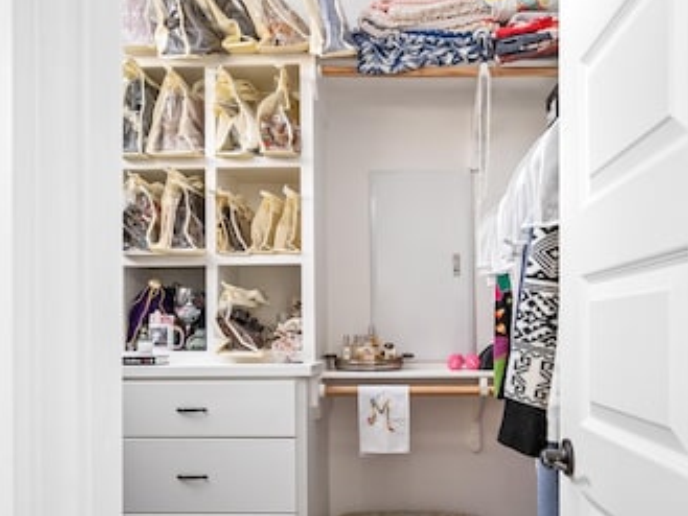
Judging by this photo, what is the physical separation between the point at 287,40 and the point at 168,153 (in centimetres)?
54

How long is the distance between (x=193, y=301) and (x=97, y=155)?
210 cm

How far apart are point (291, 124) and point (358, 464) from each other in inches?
48.3

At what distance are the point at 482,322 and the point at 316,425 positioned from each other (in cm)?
72

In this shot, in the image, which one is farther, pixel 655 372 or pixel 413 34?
pixel 413 34

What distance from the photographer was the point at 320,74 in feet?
8.48

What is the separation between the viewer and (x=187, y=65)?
2.59 metres

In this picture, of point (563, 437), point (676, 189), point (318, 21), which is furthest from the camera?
point (318, 21)

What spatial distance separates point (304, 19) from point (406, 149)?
57cm

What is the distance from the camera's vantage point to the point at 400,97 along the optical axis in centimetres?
277

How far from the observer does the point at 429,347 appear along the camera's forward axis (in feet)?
8.84

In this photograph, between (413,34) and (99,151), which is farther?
(413,34)

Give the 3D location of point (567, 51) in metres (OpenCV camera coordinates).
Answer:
(0.40, -0.36, 1.33)

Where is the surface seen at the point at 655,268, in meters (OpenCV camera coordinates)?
(0.39, 0.01, 0.89)

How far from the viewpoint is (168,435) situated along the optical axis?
2.22 metres

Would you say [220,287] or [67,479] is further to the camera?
[220,287]

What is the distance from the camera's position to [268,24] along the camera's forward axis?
8.26 ft

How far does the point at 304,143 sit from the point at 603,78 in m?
1.49

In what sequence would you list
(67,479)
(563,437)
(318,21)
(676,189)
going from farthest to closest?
(318,21)
(563,437)
(676,189)
(67,479)

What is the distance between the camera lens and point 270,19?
8.27ft

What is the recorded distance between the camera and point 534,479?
8.57ft

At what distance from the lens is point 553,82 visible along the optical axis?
256cm

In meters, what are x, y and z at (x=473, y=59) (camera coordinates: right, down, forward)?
(0.44, -0.65, 2.51)
